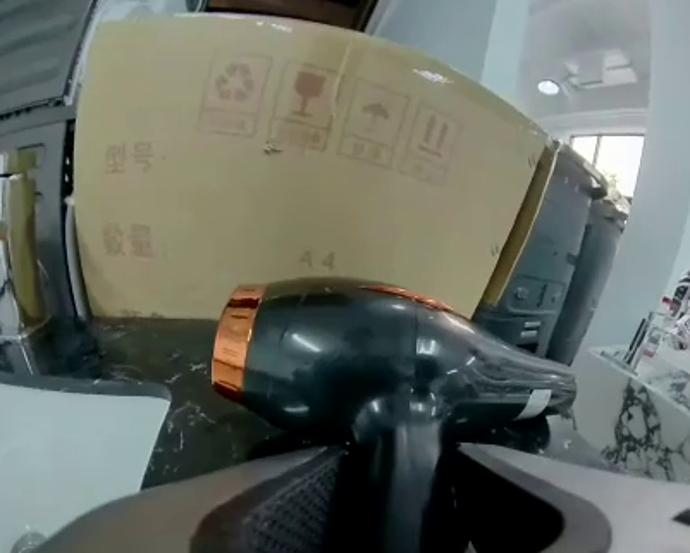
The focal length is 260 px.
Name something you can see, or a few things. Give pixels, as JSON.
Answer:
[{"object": "copper ring", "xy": [236, 340]}]

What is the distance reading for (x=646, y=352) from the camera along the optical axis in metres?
0.44

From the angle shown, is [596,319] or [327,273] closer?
[327,273]

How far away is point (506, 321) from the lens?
744 mm

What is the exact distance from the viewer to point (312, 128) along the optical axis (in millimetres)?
220

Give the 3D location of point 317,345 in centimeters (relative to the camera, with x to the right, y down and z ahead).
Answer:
(-1.1, 2.5, 9.6)

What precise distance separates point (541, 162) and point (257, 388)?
1.296 ft

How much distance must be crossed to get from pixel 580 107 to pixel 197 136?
795.8cm

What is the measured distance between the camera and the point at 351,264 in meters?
0.28

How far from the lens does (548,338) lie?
858 millimetres

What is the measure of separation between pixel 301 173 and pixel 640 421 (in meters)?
0.73

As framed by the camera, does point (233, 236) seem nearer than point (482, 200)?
Yes

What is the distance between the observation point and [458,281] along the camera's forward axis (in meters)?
0.32

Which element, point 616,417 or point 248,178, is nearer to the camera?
point 248,178

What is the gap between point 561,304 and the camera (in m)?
0.82

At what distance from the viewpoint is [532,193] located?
0.30m

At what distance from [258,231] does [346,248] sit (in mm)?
86

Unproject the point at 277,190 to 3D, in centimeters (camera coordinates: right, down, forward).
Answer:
(-6.1, -7.7, 23.8)
